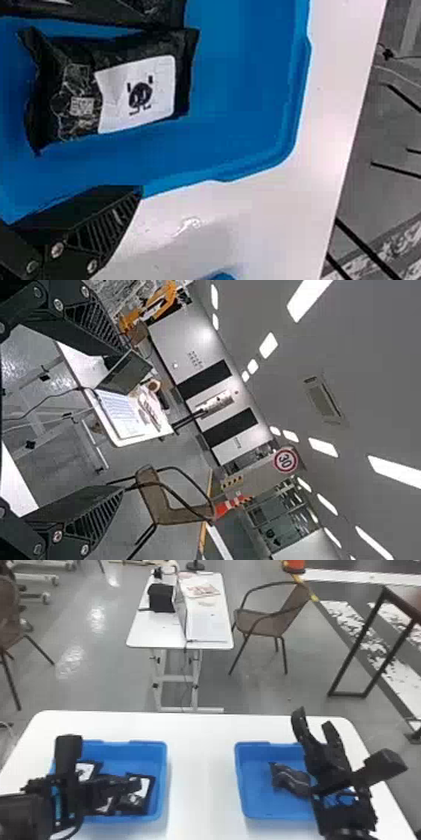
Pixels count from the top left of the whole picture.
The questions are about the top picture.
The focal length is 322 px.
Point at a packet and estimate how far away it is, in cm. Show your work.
Location: (111, 92)
Opposite edges: (33, 91), (188, 91)
Size in the image = 188 - 33 = 155 px
Real size: about 10.5 cm
Distance = focal length * real size / size in the image = 322 * 10.5 / 155 = 21.8 cm
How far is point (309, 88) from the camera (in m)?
0.401
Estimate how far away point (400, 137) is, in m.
2.151
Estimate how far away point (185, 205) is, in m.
0.370
